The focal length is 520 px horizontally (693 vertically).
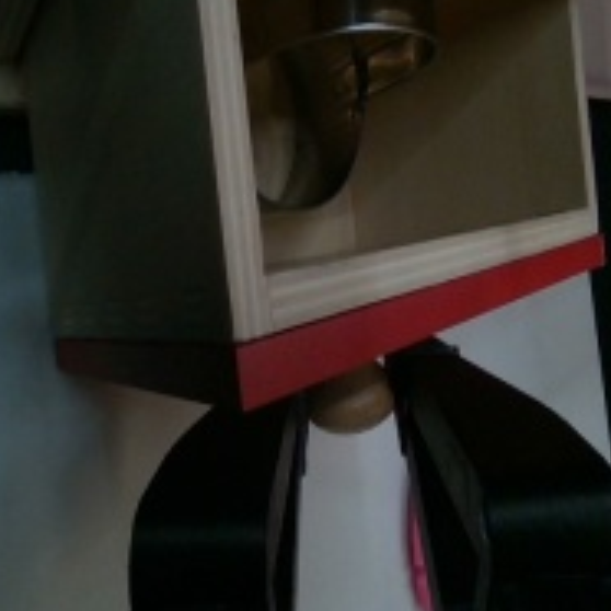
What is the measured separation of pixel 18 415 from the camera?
0.147 metres

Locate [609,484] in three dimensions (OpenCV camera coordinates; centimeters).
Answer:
(4.6, 2.0, 7.6)

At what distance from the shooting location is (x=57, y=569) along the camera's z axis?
5.98 inches

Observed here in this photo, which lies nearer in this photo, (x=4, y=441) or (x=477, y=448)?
(x=477, y=448)

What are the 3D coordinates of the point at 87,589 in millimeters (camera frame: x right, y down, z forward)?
(-65, 63, 156)

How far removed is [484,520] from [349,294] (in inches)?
1.47

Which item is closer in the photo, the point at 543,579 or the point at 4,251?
the point at 543,579

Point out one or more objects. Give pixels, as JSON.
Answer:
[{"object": "round metal cutter", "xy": [349, 60]}]

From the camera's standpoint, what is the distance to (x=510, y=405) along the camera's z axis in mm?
97

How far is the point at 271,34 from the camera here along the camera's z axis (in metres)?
0.133

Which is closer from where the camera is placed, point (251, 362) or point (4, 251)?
point (251, 362)

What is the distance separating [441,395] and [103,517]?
0.111 m

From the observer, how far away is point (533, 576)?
0.242 ft

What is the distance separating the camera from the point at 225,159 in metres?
0.078

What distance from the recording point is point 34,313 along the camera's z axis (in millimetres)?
151

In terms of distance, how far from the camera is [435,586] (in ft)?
0.361

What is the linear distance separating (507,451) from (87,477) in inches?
4.92

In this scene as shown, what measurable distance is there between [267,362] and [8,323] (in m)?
0.101
